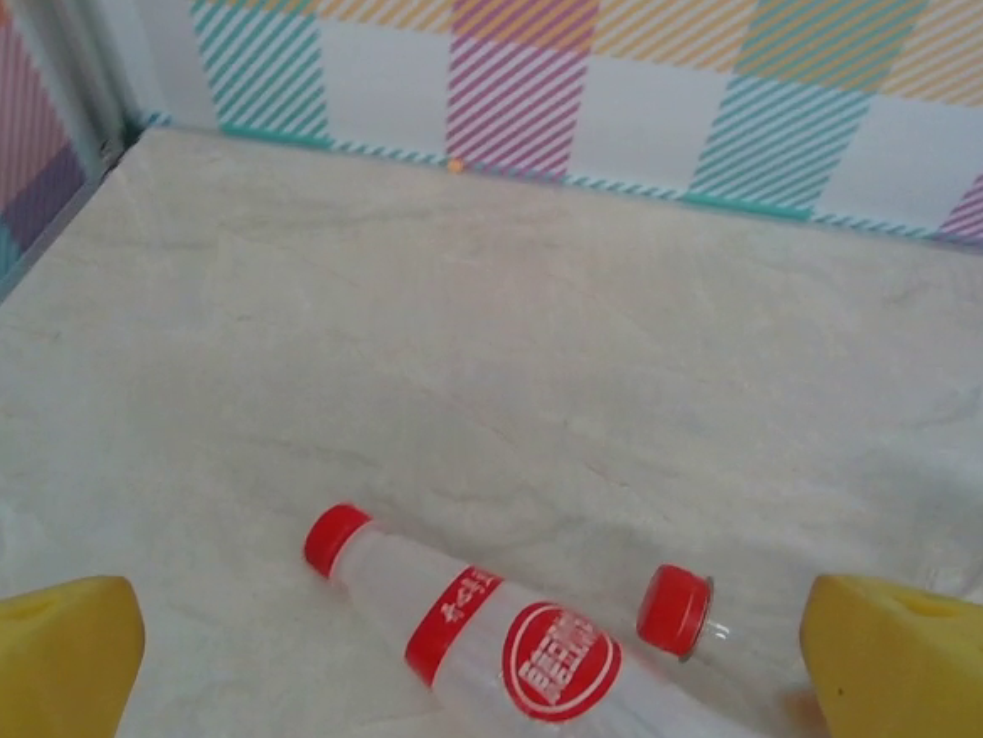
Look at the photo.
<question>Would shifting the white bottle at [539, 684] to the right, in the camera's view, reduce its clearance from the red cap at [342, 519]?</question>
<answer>no</answer>
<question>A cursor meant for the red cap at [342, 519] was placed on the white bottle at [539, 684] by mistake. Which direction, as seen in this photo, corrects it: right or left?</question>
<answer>left</answer>
